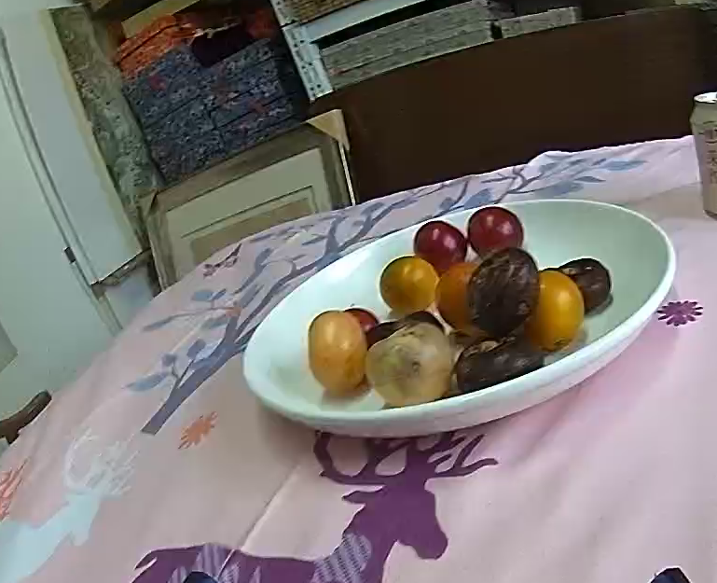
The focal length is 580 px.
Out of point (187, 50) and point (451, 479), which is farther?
point (187, 50)

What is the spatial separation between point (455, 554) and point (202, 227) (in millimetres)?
1419

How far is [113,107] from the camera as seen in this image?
1581 mm

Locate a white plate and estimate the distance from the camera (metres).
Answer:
(631, 242), 0.321 metres

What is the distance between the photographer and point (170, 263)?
1.58 metres

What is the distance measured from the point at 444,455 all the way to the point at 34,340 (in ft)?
4.52

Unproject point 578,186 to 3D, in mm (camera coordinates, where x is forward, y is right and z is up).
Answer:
(501, 198, 104)

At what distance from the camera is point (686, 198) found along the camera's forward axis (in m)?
0.41

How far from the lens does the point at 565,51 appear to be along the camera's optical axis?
1.05 m

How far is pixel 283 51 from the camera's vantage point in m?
1.38

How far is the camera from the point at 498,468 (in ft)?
0.74

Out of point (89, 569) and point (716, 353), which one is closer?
point (716, 353)

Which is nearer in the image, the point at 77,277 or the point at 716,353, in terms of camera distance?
the point at 716,353

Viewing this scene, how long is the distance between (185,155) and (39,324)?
63.2cm

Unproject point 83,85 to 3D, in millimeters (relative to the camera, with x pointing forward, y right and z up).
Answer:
(1490, -814, 643)

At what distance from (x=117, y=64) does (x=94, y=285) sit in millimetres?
697

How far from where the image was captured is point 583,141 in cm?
109.8

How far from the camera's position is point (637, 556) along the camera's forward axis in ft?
0.53
